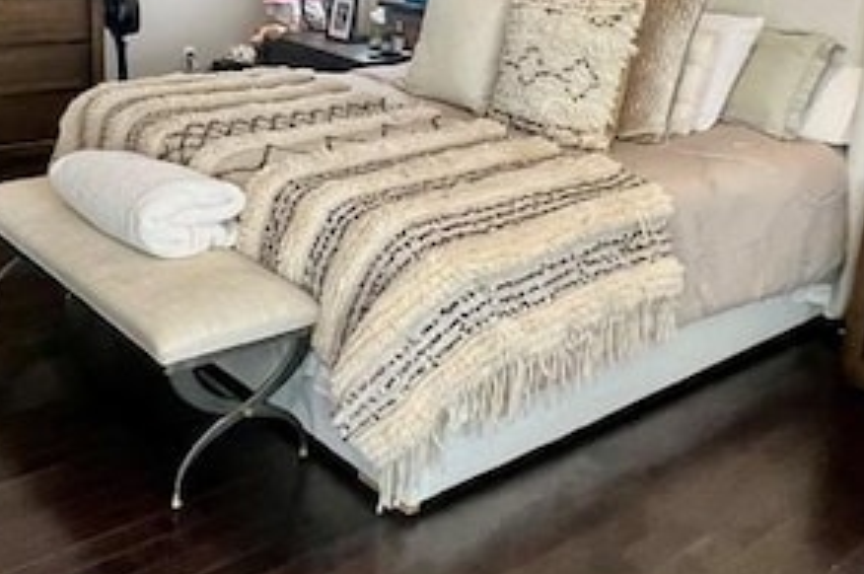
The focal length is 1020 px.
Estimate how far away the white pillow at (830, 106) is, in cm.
348.0
